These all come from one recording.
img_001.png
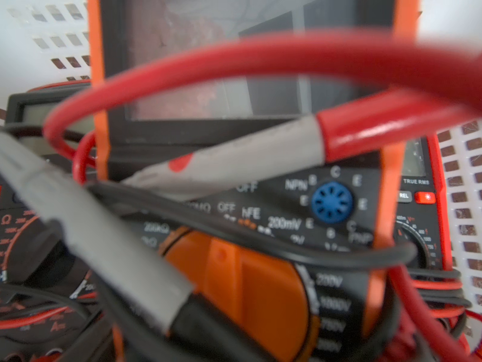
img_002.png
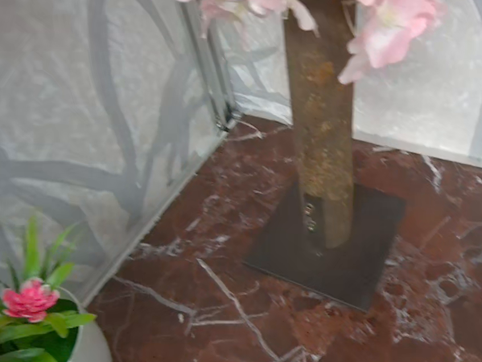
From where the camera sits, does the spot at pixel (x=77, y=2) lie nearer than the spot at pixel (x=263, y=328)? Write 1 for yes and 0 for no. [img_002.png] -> 0
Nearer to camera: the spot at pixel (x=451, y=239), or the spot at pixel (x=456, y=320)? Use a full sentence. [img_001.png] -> Of the spot at pixel (x=456, y=320) and the spot at pixel (x=451, y=239), the one nearer the lens is the spot at pixel (x=456, y=320).
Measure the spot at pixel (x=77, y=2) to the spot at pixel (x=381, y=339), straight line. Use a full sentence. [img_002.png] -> The straight-line distance between the spot at pixel (x=77, y=2) and the spot at pixel (x=381, y=339) is 42.8 cm.
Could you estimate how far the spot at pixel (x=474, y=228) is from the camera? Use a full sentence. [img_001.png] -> The spot at pixel (x=474, y=228) appears at a camera distance of 13.8 cm.
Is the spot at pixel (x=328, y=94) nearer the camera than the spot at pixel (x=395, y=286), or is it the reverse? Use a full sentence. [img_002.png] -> Between the spot at pixel (x=328, y=94) and the spot at pixel (x=395, y=286), the one closer to the camera is the spot at pixel (x=328, y=94).
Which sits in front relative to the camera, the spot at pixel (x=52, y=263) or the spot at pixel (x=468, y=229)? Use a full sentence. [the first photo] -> Out of the spot at pixel (x=52, y=263) and the spot at pixel (x=468, y=229), closest to the camera is the spot at pixel (x=52, y=263).
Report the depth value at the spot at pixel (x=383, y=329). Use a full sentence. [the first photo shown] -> Seen from the camera, the spot at pixel (x=383, y=329) lies at a depth of 4.7 cm.
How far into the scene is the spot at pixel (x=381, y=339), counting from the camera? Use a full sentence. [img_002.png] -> The depth at the spot at pixel (x=381, y=339) is 32.7 cm.
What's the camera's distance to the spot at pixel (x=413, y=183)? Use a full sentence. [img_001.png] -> The estimated depth of the spot at pixel (x=413, y=183) from the camera is 13.5 cm.
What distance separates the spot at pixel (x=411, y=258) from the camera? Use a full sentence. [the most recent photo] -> The distance from the camera to the spot at pixel (x=411, y=258) comes out to 37.1 cm.
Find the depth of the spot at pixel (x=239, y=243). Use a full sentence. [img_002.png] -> By my estimate, the spot at pixel (x=239, y=243) is 43.9 cm from the camera.
